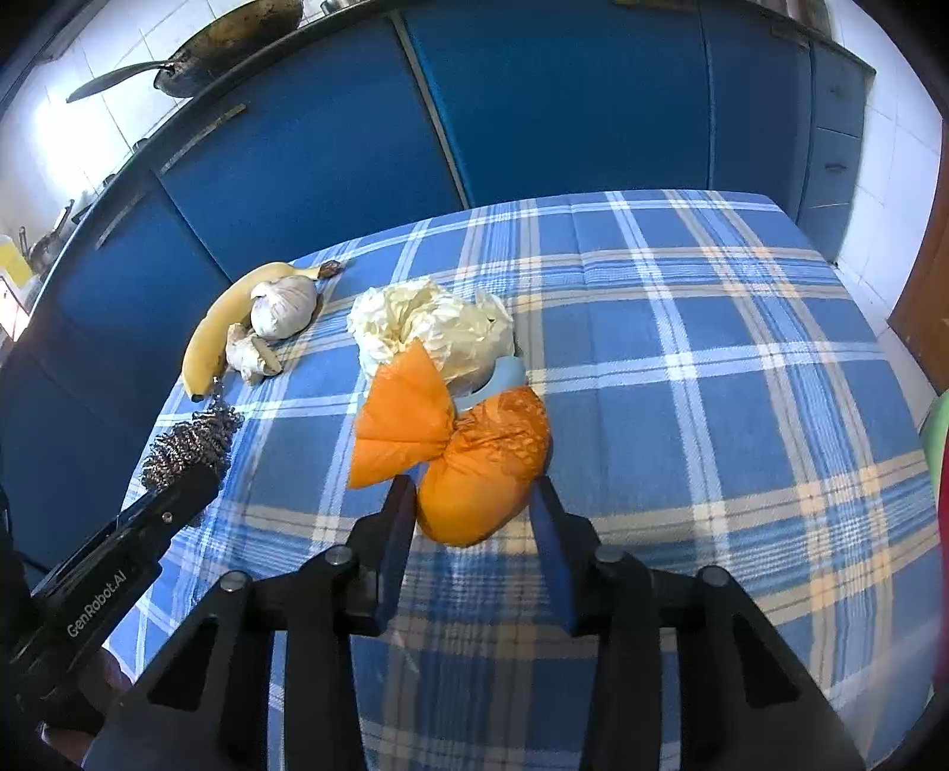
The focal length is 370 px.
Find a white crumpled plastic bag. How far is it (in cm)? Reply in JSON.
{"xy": [427, 327], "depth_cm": 13.5}
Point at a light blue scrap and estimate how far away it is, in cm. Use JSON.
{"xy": [505, 380], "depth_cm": 14.1}
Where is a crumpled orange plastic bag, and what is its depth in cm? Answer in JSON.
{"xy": [481, 475], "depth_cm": 11.5}
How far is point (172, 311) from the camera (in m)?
0.45
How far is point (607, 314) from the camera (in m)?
0.17
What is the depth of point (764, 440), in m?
0.11
